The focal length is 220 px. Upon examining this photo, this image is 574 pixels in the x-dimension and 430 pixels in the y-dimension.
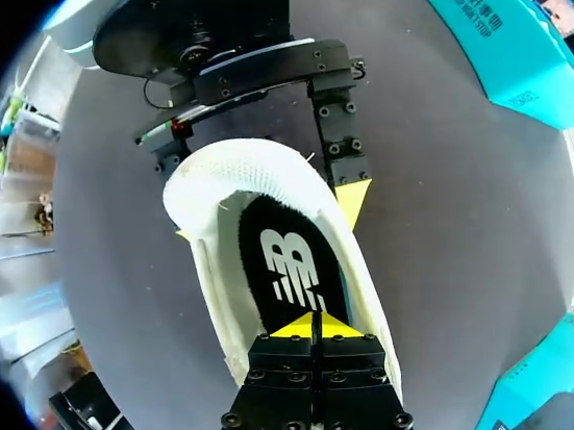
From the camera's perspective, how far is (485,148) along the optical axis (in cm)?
15.8

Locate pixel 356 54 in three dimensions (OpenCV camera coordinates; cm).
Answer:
(6.3, -16.5, 17.1)

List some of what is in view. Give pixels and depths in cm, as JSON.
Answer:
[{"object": "black insole", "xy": [288, 263], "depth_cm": 11.8}]

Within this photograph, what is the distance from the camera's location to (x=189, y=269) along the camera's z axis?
0.173 m

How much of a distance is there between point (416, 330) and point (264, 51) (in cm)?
23.9

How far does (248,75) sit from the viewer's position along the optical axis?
87 millimetres

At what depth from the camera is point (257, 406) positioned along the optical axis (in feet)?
0.160

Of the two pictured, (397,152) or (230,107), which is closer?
(230,107)

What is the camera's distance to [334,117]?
4.04 inches

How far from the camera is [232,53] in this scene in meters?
0.082

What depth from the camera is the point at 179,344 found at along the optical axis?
0.172m

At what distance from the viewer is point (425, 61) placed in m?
0.166

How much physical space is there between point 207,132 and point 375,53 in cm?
18.4

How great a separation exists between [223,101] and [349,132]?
66 millimetres

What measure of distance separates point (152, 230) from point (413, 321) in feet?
0.837

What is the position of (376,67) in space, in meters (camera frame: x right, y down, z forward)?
(0.082, -0.151, 0.169)

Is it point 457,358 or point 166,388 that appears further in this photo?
point 166,388
